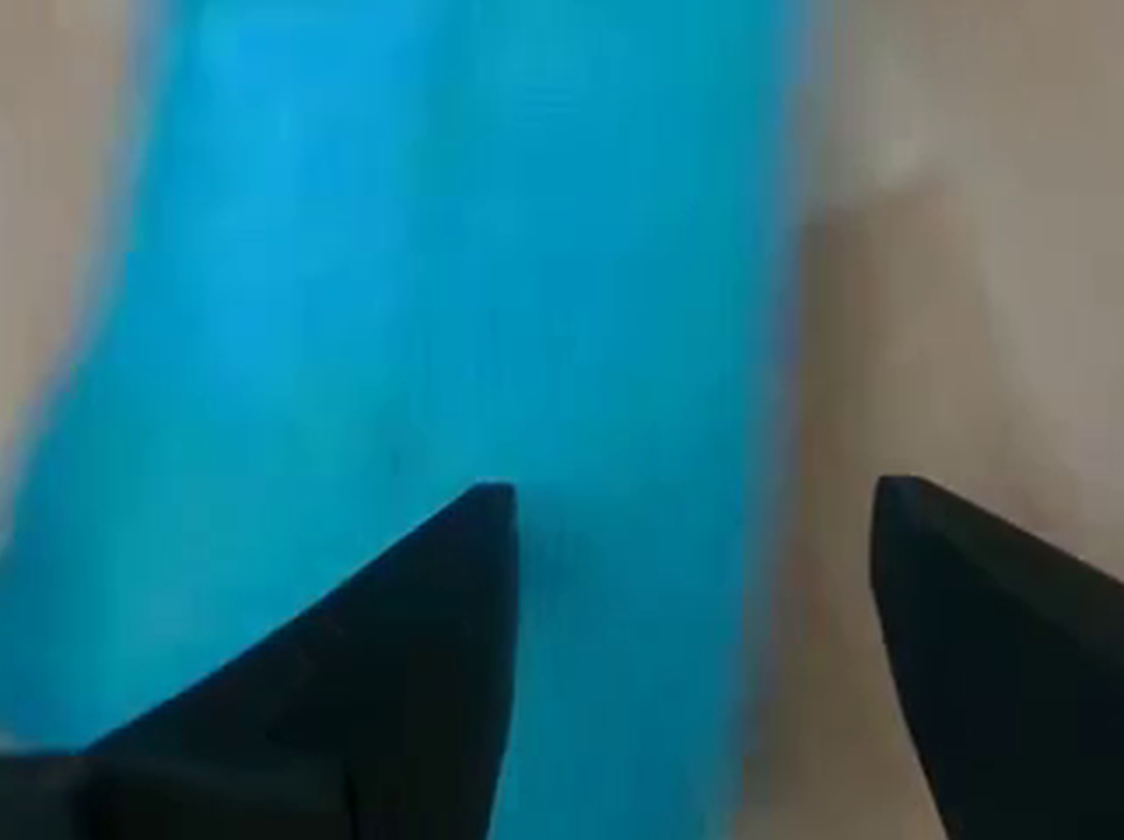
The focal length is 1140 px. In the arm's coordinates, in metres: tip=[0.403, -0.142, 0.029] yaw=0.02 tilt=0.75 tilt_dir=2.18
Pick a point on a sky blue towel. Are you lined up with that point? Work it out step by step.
Sky blue towel: at (446, 292)
Spot straight below the gripper: (793, 550)
Offset right in the image ≈ -0.049 m
Offset up in the image ≈ 0.039 m
Image right, in the arm's axes = (cos(yaw), sin(yaw)) = (cos(0.02), sin(0.02)) = (1.000, 0.020)
Image up, in the arm's axes = (-sin(yaw), cos(yaw)) = (-0.020, 1.000)
Move = offset right × image right + offset up × image up = -0.049 × (1.000, 0.020) + 0.039 × (-0.020, 1.000) = (-0.050, 0.038) m
Target = tip + move = (0.403, -0.142) + (-0.050, 0.038) = (0.353, -0.104) m
Distance to move = √((-0.050)² + 0.038²) = 0.063 m
Lined up (within 0.02 m)? 0.063 ≥ 0.02, so no
